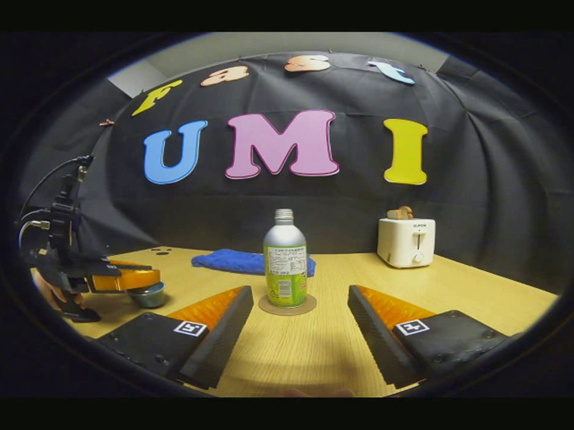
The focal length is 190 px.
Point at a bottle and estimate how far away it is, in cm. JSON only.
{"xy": [285, 258], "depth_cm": 26.7}
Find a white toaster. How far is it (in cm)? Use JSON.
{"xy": [406, 242], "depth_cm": 44.1}
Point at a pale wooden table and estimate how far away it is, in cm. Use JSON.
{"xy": [323, 352], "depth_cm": 17.6}
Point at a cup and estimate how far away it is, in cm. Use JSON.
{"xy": [147, 294], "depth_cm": 20.5}
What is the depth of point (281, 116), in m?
0.559
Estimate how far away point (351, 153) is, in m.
0.575
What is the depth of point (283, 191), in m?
0.617
